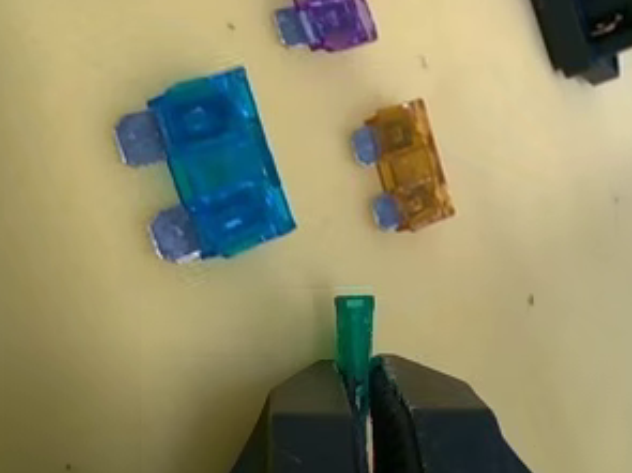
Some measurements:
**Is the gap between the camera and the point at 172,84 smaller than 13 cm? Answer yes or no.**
Yes.

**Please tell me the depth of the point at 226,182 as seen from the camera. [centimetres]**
9.4 cm.

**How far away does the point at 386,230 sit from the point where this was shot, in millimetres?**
130 mm.

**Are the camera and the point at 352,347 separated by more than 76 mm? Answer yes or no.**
Yes.

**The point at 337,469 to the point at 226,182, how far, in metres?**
0.036 m.

